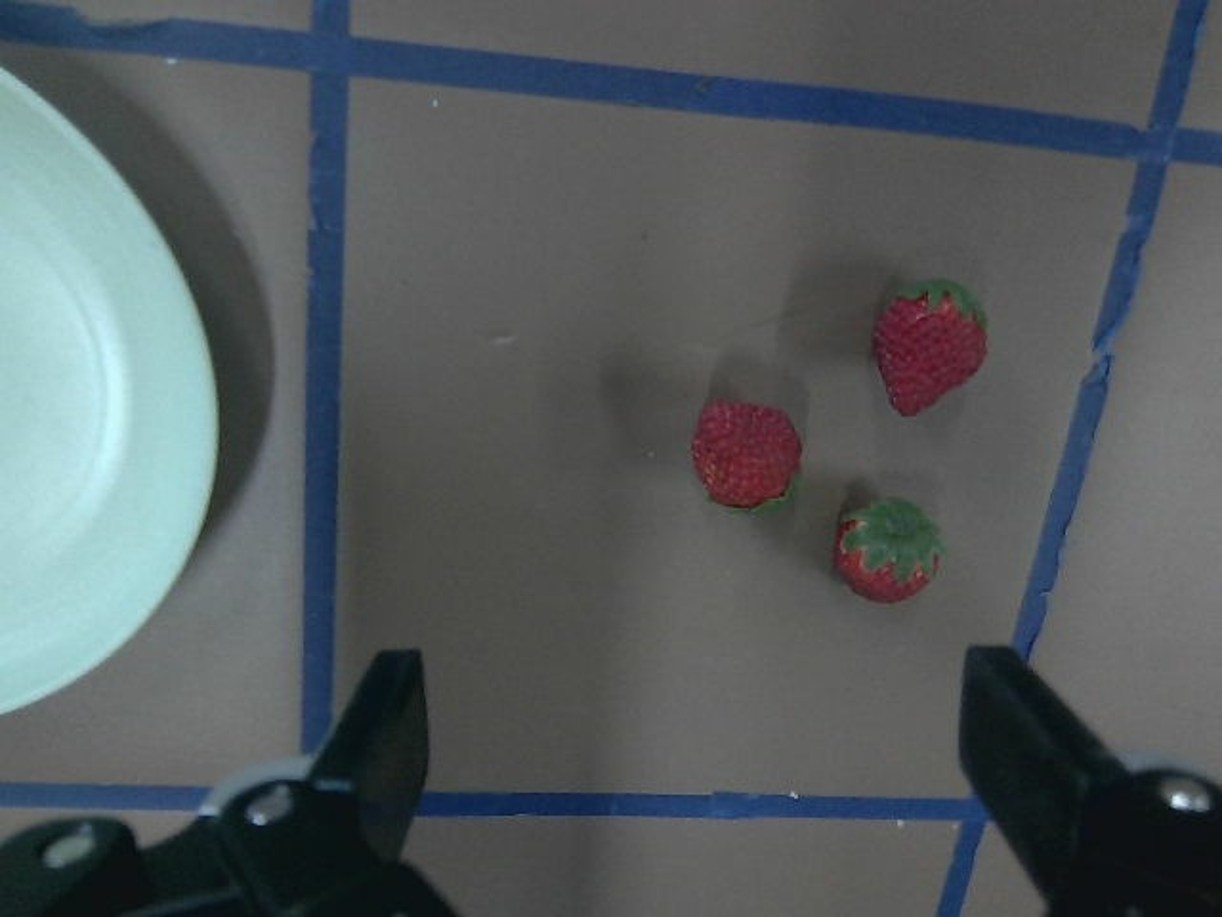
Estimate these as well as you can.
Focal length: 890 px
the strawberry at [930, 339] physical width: 32 mm.
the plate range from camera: 244 mm.
